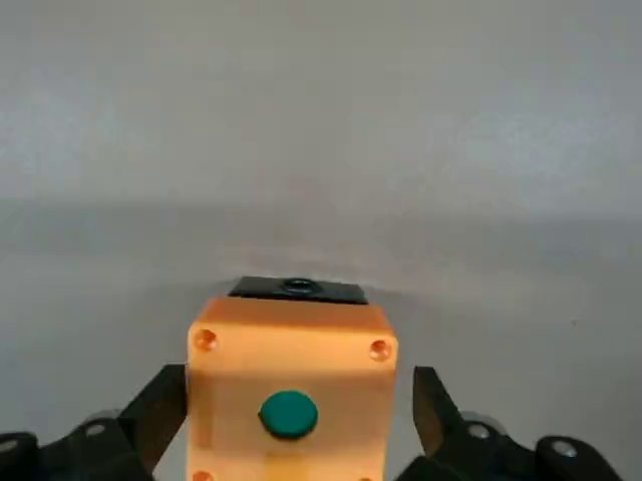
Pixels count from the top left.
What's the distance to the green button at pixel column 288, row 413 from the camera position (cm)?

About 13.6 centimeters.

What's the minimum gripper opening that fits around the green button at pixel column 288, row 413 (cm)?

Approximately 2.0 centimeters.

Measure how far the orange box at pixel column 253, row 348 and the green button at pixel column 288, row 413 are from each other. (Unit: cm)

Around 2.6 centimeters.

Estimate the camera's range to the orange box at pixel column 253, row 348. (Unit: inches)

It's 5.3 inches away.

